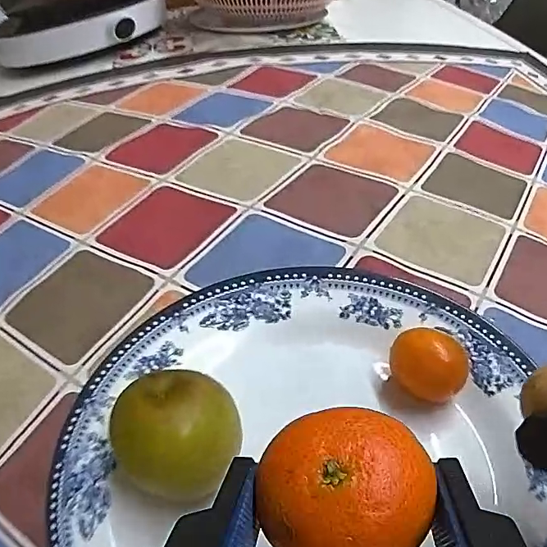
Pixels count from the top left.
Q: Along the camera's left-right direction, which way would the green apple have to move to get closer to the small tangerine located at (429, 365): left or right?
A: right
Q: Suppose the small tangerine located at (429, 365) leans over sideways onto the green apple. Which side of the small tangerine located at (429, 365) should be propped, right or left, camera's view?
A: left
